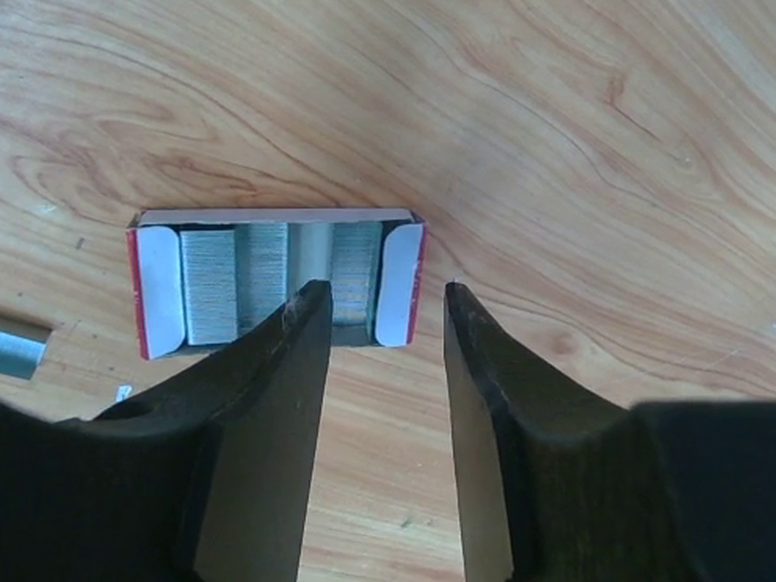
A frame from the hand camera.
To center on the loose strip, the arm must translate left.
